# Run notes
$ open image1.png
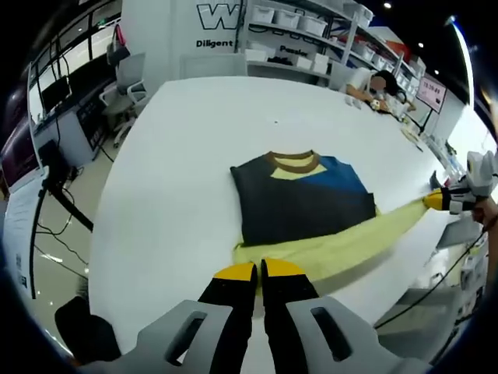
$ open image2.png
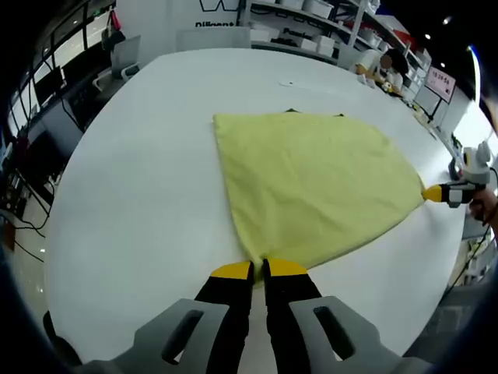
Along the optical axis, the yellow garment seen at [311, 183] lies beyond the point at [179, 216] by 3cm.
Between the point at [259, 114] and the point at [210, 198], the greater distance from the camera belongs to the point at [259, 114].
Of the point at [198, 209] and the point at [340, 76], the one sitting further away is the point at [340, 76].
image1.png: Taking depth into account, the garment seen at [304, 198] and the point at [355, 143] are 38cm apart.
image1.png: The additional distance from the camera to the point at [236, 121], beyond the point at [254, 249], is 23cm.
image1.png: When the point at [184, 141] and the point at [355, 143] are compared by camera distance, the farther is the point at [355, 143].
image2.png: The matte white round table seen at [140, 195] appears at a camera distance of 14cm.
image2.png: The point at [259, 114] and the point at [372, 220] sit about 22cm from each other.
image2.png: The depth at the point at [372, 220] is 15cm.
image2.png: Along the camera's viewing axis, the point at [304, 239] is 13cm out.
